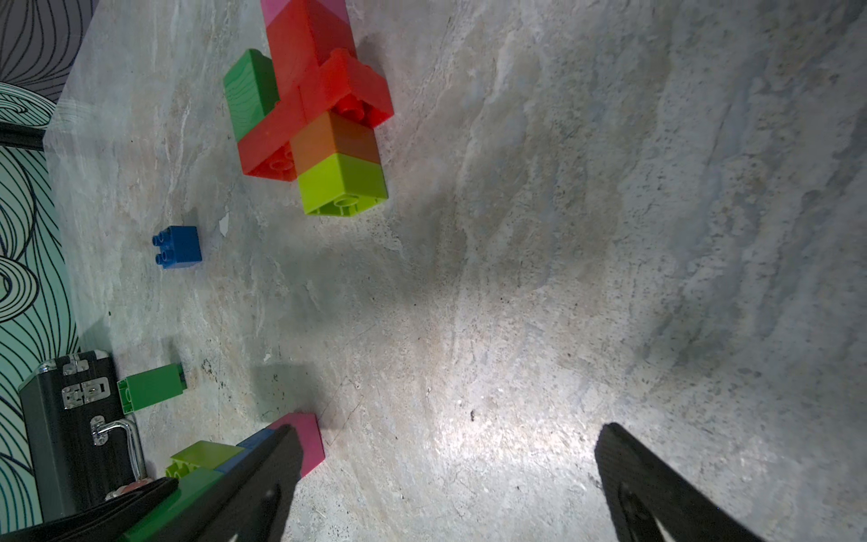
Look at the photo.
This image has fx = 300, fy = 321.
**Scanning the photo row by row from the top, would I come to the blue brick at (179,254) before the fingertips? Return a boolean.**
True

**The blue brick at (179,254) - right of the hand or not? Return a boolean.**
False

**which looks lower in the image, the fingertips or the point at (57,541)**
The point at (57,541)

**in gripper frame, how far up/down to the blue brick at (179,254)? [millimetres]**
Down by 24 mm

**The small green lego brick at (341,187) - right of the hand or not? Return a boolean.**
False

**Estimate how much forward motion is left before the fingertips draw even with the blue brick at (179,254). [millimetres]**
184 mm

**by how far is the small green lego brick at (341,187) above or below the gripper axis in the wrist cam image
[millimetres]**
Up by 55 mm

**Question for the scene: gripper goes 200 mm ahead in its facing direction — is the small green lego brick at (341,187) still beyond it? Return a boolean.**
False

